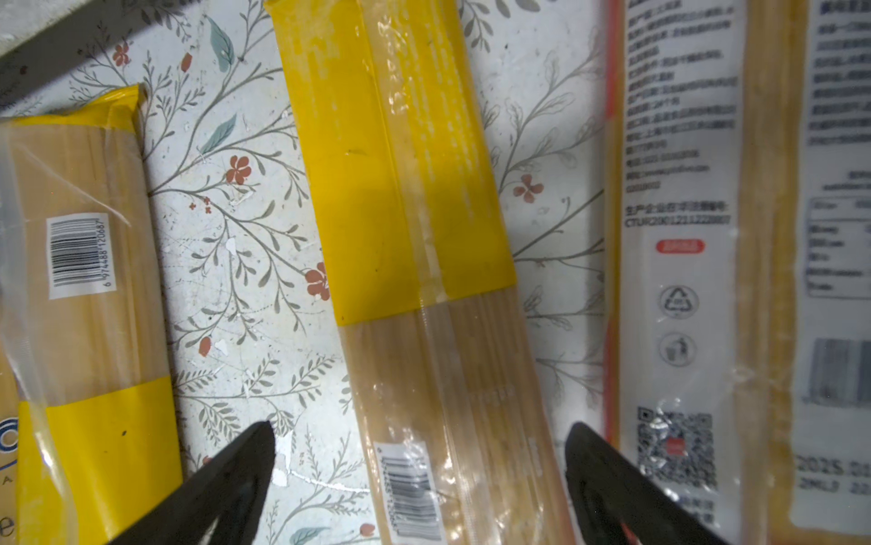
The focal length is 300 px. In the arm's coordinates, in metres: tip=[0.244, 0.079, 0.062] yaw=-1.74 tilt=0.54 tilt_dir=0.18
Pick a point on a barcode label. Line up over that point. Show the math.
Barcode label: pixel (80, 262)
Spot straight below the gripper: (429, 407)
Error right in the image: about -0.173 m
Error up in the image: about 0.056 m
Image right, in the arm's axes = (cos(yaw), sin(yaw)) = (cos(-1.74), sin(-1.74)) = (-0.168, -0.986)
Image up, in the arm's axes = (-sin(yaw), cos(yaw)) = (0.986, -0.168)
Move = error right * image right + error up * image up = -0.173 * (-0.168, -0.986) + 0.056 * (0.986, -0.168) = (0.084, 0.161) m
New position = tip + move = (0.244, 0.079) + (0.084, 0.161) = (0.328, 0.240) m
Distance to move = sqrt(0.084^2 + 0.161^2) = 0.182 m
Lined up before moving (within 0.02 m)? 0.182 >= 0.02, so no
